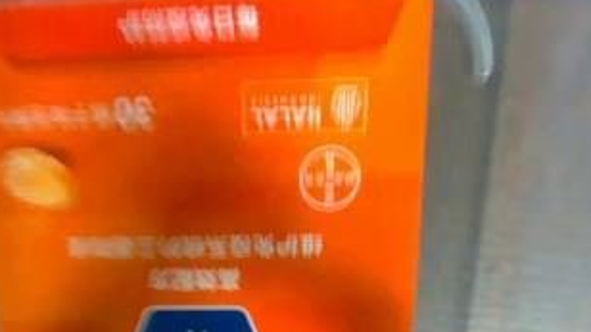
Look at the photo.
<question>What's the distance to pixel 48,68 from the camera position? Roughly is fine.</question>
<answer>4 inches.</answer>
<question>Of pixel 375,302 and pixel 438,79, which one is farther from the camera?</question>
<answer>Pixel 438,79.</answer>
<question>Could you figure out which of pixel 499,248 and pixel 336,87 is farther away?</question>
<answer>Pixel 499,248.</answer>
